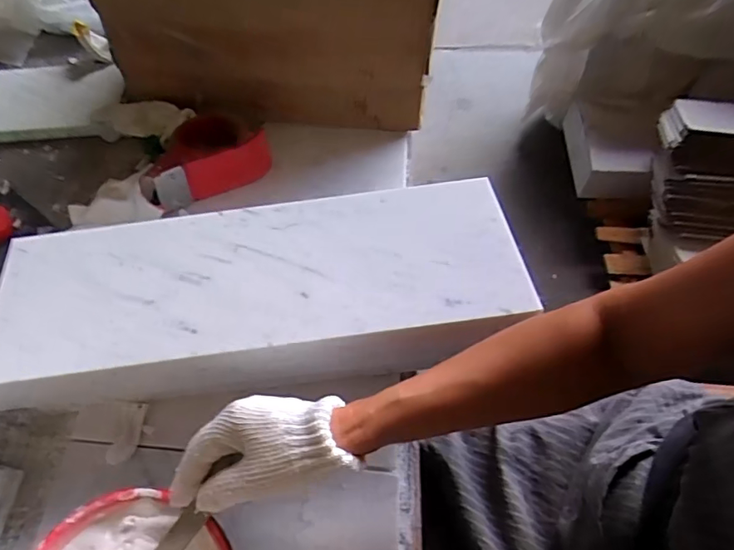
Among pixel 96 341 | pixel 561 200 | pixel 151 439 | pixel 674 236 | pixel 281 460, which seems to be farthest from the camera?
pixel 561 200

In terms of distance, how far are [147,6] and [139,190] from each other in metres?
0.21

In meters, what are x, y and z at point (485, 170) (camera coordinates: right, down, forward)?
(0.410, -0.367, 1.877)

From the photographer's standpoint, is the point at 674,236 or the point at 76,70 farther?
the point at 674,236

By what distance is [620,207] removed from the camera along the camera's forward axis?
1479 millimetres

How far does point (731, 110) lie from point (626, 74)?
0.876 ft

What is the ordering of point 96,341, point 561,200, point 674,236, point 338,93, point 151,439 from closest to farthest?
point 96,341 → point 151,439 → point 338,93 → point 674,236 → point 561,200

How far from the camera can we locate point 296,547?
0.42 metres

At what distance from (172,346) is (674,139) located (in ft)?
4.05

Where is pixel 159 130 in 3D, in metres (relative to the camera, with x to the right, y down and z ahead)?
(-0.284, -0.197, 0.690)

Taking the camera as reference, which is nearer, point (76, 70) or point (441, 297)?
point (441, 297)

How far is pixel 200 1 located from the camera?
22.40 inches

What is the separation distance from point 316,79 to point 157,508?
49.4cm

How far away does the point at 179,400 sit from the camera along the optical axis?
1.608ft

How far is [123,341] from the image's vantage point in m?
0.41

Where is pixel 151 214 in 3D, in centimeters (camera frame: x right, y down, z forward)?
(-25.8, -7.2, 60.3)

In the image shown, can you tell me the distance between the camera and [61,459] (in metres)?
0.46

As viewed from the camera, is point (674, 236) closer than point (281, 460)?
No

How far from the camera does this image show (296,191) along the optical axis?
2.207 feet

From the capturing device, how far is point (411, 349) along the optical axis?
1.485 feet

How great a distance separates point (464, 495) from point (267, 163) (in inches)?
17.06

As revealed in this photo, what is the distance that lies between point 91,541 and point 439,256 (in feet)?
1.20

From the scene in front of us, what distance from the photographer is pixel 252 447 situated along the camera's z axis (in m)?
0.35
